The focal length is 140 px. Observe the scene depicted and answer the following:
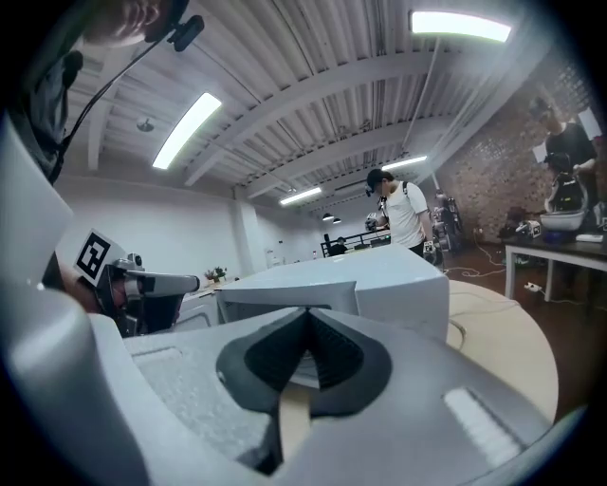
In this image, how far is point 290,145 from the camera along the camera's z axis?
94.52 inches

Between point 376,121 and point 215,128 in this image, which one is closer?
point 215,128

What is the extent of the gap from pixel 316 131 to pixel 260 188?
72.43 inches

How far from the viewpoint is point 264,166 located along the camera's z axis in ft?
9.40

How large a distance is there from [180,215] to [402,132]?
14.255 feet

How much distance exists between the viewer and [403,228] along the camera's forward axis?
109.8 cm

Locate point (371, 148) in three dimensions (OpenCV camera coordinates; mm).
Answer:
(1224, -1790, 2362)

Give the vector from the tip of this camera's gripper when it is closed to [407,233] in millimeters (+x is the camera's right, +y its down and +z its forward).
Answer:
(863, -116, 987)

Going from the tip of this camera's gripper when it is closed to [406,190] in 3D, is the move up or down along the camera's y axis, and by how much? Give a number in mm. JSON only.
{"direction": "up", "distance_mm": 471}

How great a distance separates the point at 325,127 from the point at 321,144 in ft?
1.55

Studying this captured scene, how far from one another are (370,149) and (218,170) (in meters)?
3.07

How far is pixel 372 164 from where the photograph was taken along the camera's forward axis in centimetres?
375.6

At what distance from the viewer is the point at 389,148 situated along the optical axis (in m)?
2.95

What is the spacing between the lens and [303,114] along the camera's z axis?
171.8 cm

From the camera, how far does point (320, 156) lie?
2.68 meters

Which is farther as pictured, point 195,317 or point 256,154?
point 256,154

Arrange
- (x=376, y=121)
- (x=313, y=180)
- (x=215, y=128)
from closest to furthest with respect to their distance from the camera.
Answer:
(x=215, y=128) → (x=376, y=121) → (x=313, y=180)

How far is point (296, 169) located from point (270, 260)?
2371 millimetres

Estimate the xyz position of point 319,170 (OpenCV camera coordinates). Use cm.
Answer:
(30.1, -188.5, 358.5)

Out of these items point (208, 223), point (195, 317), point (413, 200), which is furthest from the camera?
point (208, 223)

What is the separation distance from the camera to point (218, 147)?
1662mm

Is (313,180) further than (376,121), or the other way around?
(313,180)

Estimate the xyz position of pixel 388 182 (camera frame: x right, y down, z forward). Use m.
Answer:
(0.695, -0.506, 1.097)

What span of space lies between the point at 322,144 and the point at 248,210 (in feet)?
7.53

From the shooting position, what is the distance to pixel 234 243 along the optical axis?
312.1 cm

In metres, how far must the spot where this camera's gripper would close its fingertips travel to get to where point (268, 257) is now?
3.86

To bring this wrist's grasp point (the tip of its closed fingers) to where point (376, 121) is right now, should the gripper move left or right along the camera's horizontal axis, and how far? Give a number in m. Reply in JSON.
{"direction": "right", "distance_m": 1.242}
